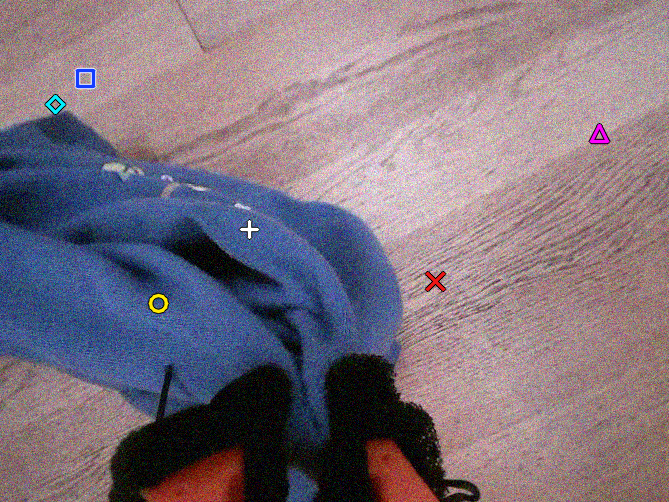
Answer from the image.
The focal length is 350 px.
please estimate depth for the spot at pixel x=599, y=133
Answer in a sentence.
The z-distance from the camera to the spot at pixel x=599, y=133 is 9.6 inches.
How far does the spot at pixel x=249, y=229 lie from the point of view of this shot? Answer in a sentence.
The depth of the spot at pixel x=249, y=229 is 5.6 inches.
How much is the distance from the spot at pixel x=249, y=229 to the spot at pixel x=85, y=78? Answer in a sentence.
The vector from the spot at pixel x=249, y=229 to the spot at pixel x=85, y=78 has a length of 10.1 inches.
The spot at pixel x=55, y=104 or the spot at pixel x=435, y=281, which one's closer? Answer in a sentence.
Looking at the spot at pixel x=435, y=281 and the spot at pixel x=55, y=104, what sits nearer the lens is the spot at pixel x=435, y=281.
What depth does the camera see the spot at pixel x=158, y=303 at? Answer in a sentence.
The camera is separated from the spot at pixel x=158, y=303 by 5.2 inches.
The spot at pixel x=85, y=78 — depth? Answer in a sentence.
From the lens, the spot at pixel x=85, y=78 is about 11.5 inches away.
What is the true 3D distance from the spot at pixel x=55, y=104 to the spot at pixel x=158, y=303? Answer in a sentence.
In the real scene, the spot at pixel x=55, y=104 and the spot at pixel x=158, y=303 are separated by 10.3 inches, point to point.
